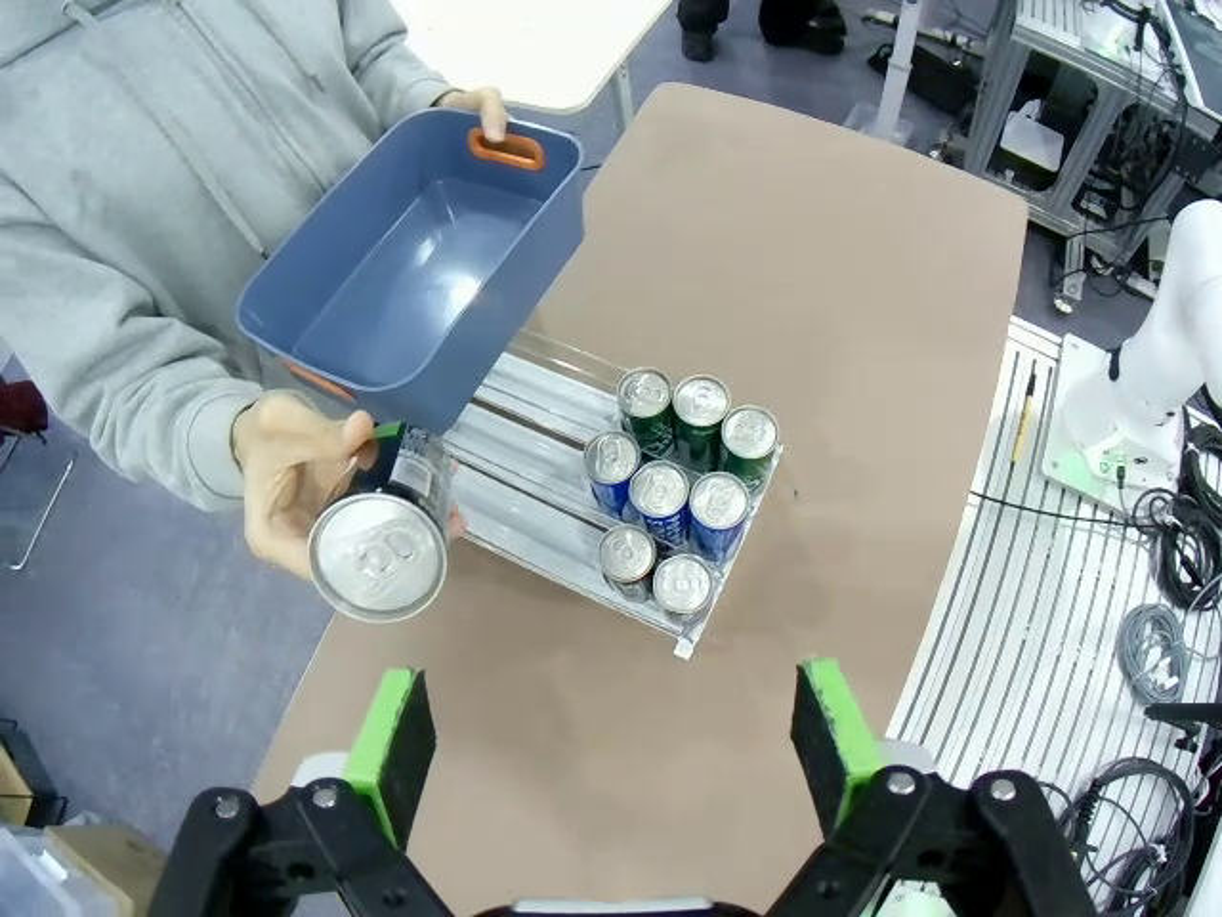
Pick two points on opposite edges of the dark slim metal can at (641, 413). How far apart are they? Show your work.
Actual span ≈ 4.7 cm
Edge pixels: (621, 416), (672, 411)
Span in pixels = √((672 - 621)² + (416 - 411)²) = 51 px
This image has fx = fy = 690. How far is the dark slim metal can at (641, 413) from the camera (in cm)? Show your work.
Depth = focal length · actual span / span in pixels = 690 · 4.7 / 51 = 63.6 cm
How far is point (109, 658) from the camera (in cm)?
165.9
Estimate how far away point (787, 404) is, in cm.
76.4
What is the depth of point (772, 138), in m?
0.909
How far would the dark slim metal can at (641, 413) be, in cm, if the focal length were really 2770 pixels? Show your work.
Depth = focal length · actual span / span in pixels = 2770 · 4.7 / 51 = 255.3 cm
